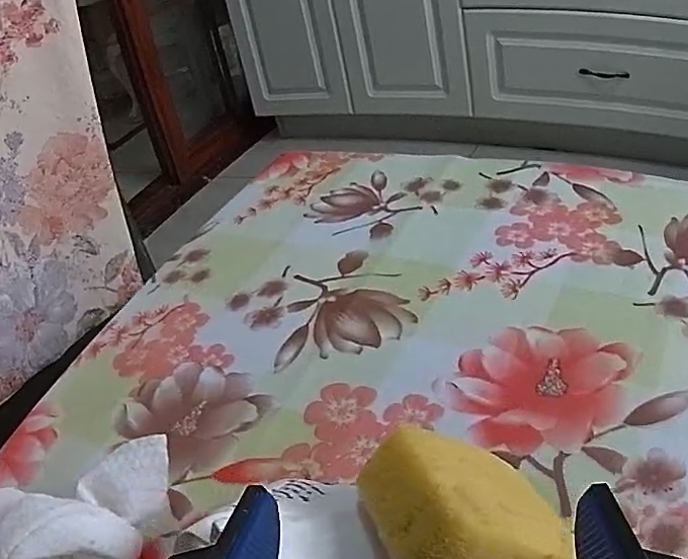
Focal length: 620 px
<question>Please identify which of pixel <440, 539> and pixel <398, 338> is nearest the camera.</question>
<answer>pixel <440, 539></answer>
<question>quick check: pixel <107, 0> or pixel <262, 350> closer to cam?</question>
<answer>pixel <262, 350></answer>
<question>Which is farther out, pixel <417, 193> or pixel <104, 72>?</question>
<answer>pixel <104, 72></answer>
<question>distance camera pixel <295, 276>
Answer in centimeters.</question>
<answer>35.5</answer>
